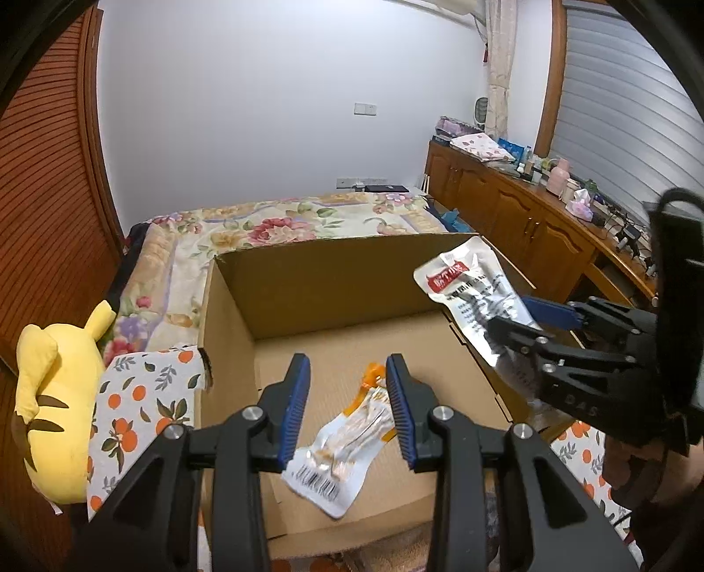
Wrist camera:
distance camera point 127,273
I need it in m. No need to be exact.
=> Approximately 0.63 m.
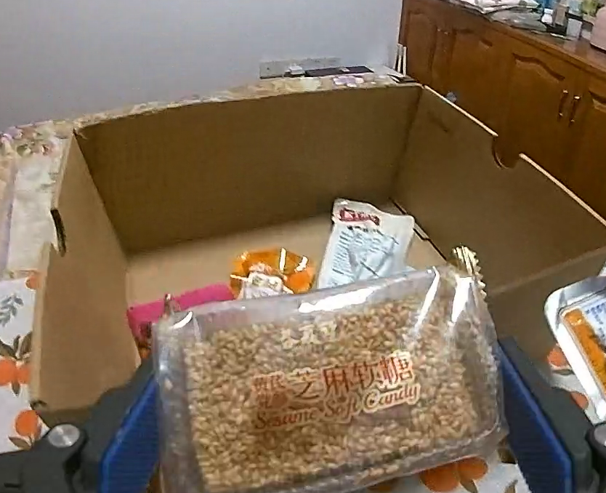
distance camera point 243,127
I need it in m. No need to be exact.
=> Approximately 0.35 m.
